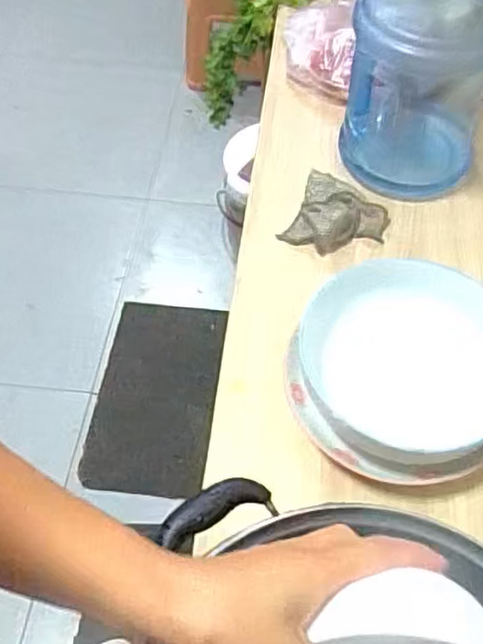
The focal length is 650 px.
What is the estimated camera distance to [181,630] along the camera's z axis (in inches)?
10.87

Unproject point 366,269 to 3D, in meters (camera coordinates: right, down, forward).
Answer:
(0.111, -0.047, 0.575)

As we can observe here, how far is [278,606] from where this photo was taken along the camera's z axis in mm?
291

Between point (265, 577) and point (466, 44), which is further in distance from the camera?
point (466, 44)

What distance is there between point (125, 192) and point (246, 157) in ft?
1.457

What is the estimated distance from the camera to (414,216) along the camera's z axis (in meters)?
0.706

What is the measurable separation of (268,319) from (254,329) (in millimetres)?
19

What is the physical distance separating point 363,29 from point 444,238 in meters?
0.227

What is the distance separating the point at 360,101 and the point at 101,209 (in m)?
1.111

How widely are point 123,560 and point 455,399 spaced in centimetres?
39.4

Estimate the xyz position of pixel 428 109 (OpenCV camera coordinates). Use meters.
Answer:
(0.224, -0.254, 0.771)

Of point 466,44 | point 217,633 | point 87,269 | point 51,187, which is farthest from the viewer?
point 51,187

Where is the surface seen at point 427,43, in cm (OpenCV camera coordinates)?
(16.7, -25.0, 57.9)

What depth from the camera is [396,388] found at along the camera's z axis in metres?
0.601

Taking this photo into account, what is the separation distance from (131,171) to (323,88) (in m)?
1.052

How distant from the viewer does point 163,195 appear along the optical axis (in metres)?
1.707

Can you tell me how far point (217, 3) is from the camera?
1.769m

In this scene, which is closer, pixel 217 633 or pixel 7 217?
pixel 217 633

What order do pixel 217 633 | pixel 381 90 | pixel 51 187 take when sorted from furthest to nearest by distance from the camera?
pixel 51 187 → pixel 381 90 → pixel 217 633

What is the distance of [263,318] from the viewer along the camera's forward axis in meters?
0.631

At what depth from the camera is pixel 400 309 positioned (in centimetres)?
58.2

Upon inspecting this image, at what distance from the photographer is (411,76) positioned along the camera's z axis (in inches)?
25.04

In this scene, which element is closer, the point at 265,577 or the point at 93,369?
the point at 265,577
